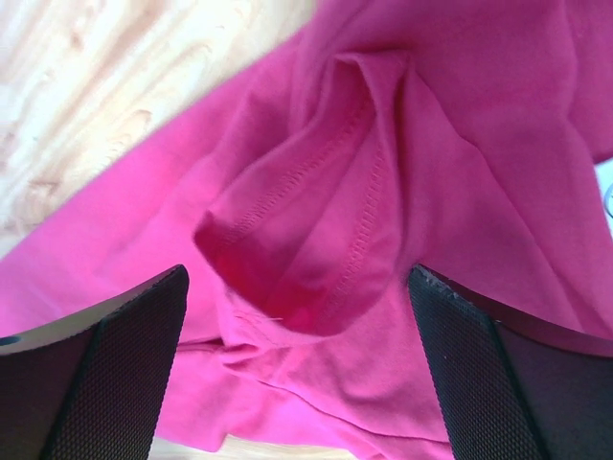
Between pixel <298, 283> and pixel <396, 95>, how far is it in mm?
91

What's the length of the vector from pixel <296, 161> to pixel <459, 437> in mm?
103

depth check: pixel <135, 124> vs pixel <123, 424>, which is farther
pixel <135, 124>

